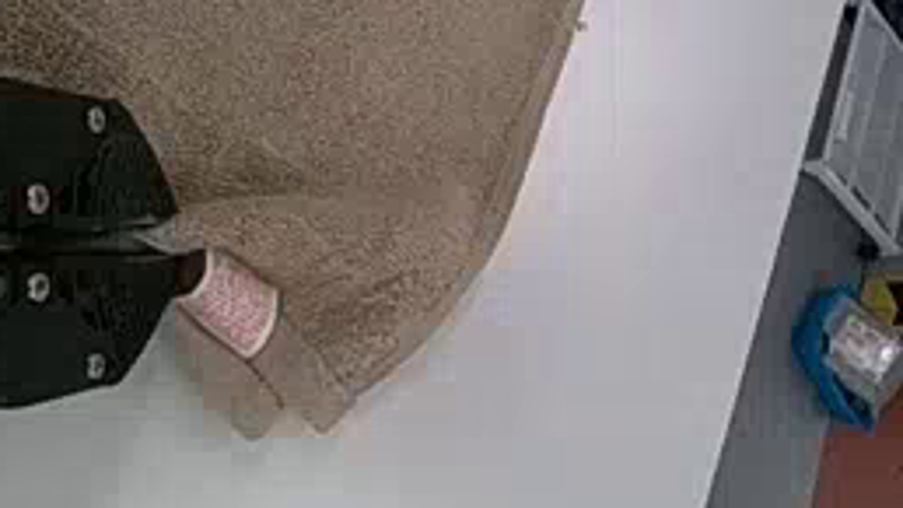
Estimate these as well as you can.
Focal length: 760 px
Prompt: Tell me if the pinkish label is wider than 0.5 inches. Yes or no?
Response: Yes

